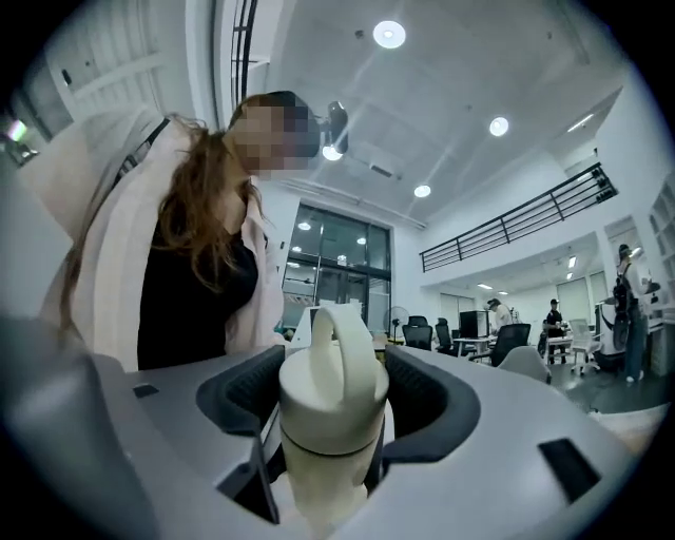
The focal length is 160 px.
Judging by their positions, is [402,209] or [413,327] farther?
[402,209]

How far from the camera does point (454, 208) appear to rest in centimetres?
466.8

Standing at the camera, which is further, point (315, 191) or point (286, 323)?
point (315, 191)

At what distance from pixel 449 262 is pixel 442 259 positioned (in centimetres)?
31.1

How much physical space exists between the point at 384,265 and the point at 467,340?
3825 mm

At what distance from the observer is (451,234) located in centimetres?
463.3

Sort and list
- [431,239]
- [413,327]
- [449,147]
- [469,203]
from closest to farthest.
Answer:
[413,327] < [449,147] < [469,203] < [431,239]

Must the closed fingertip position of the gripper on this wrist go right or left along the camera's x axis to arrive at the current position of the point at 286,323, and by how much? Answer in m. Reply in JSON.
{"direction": "left", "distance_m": 1.315}

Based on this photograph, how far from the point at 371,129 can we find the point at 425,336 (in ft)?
16.655

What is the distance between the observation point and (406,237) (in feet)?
19.139

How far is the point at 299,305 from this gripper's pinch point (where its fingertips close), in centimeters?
448.0

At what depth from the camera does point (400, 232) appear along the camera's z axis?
19.002ft

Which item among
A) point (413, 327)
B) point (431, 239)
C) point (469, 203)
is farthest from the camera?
point (431, 239)

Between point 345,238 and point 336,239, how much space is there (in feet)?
1.035

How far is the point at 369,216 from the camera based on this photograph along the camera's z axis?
18.190 feet

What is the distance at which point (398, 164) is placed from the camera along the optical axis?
13.902 ft

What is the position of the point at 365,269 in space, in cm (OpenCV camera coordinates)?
(101.4, 7.4, 522.5)

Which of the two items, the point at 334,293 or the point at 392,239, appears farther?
the point at 392,239

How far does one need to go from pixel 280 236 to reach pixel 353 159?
319.5 cm

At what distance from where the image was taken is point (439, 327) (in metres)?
2.965

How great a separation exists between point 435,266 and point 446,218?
179.1cm

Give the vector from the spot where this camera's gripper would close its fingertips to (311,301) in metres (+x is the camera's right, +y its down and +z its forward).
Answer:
(-0.662, 0.924, 4.402)

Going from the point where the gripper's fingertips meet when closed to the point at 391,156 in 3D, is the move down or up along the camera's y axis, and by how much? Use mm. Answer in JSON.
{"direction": "up", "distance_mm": 3300}

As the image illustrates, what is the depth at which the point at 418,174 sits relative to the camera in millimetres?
4375

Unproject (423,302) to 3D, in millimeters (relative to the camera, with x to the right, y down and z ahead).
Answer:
(3266, 1290, 5373)

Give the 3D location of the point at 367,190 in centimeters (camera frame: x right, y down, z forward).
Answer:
(114.5, -269.7, 521.4)

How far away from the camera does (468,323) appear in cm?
222.7
